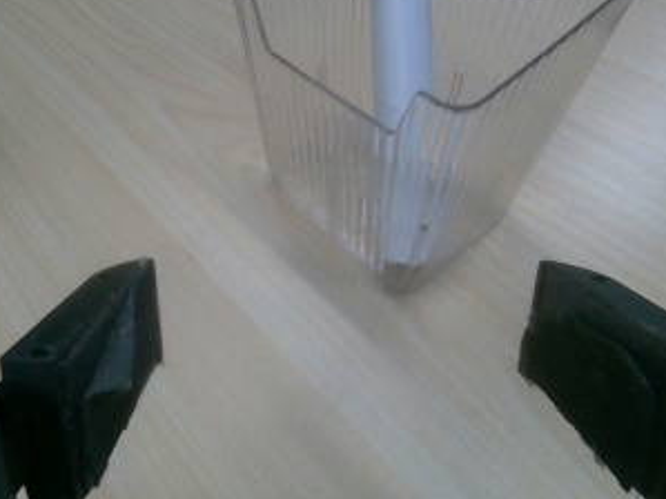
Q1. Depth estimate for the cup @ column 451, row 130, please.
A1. 0.133 meters

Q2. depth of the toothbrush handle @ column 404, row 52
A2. 0.189 meters

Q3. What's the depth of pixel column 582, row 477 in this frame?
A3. 0.178 meters

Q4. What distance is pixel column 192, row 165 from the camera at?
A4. 0.261 meters

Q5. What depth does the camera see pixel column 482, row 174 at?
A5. 0.169 meters

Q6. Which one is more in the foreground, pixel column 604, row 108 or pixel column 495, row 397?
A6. Pixel column 495, row 397

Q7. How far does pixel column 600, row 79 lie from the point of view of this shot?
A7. 0.314 meters

